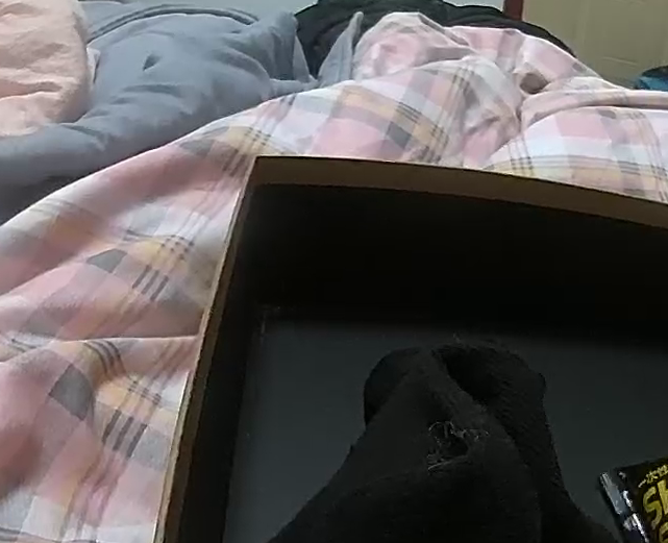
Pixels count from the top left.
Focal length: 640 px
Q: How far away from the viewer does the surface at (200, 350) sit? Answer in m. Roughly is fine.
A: Its depth is about 0.17 m.
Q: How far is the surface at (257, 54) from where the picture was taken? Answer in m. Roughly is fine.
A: 0.56 m, roughly.
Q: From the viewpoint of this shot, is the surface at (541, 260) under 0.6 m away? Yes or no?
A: Yes.
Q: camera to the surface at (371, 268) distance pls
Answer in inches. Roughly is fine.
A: I'd say 13 in.
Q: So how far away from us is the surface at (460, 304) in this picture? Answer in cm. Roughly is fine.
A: Roughly 33 cm from the viewpoint.
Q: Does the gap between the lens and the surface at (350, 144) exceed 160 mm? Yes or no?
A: Yes.
